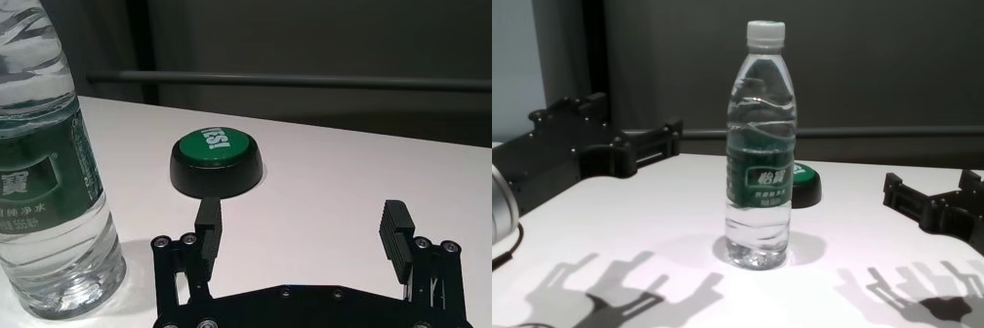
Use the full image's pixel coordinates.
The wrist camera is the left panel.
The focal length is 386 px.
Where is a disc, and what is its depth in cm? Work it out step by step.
Pixel: (216, 161)
Opposite edges: (170, 163), (261, 163)
Size in pixels = 261 - 170 = 91 px
Actual size ≈ 8.1 cm
Distance = focal length × actual size / size in pixels = 386 × 8.1 / 91 = 34.4 cm
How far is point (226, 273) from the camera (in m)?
0.259
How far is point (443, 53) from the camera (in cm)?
78.9
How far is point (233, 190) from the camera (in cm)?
33.1
